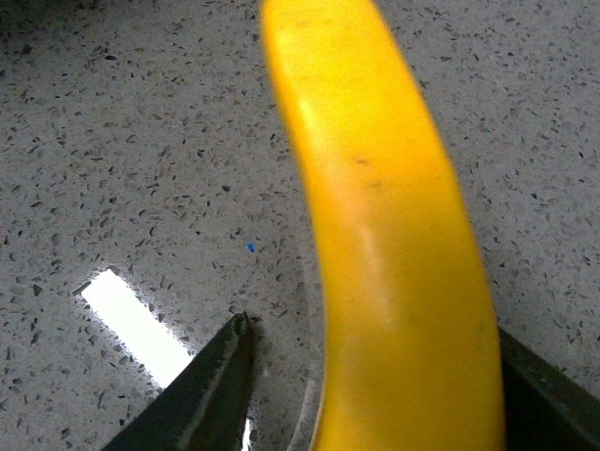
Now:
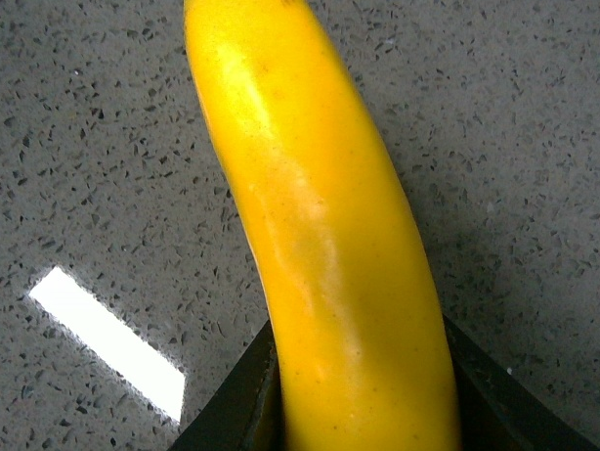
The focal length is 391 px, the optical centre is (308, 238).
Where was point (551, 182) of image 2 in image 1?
out of view
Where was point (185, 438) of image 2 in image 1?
on the gripper
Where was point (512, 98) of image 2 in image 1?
out of view
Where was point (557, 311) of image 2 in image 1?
out of view
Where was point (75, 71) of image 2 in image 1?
out of view
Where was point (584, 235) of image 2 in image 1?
out of view
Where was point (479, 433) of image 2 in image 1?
on the gripper
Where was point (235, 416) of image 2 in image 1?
on the gripper
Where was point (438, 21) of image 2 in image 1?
out of view
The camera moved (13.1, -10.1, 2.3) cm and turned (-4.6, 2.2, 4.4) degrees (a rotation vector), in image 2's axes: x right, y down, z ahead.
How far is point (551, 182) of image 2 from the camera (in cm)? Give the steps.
Same point in image 1: out of view, so can't triangulate
Estimated depth: about 12.2 cm
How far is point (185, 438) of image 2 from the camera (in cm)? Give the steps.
Same point in image 1: it moves with the camera, so can't triangulate
Estimated depth: about 6.0 cm
